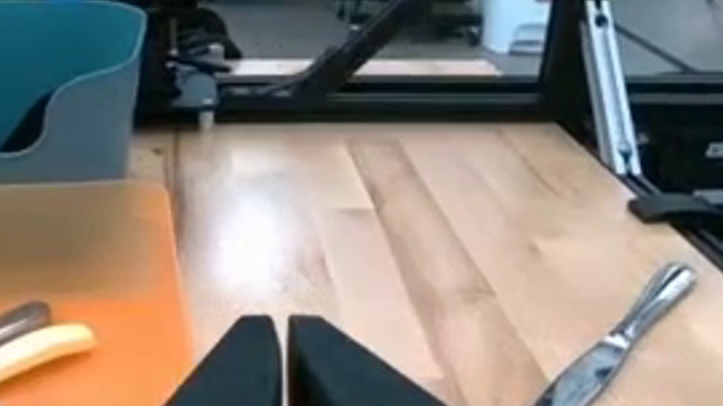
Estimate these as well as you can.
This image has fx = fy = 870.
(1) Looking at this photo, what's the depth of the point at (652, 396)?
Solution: Close to 0.449 meters.
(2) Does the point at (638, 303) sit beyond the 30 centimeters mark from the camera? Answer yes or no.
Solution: Yes.
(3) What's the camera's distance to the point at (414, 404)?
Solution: Depth: 0.080 meters.
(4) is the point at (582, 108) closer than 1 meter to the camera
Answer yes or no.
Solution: Yes.
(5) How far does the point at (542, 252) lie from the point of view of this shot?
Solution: Estimated at 0.578 meters.
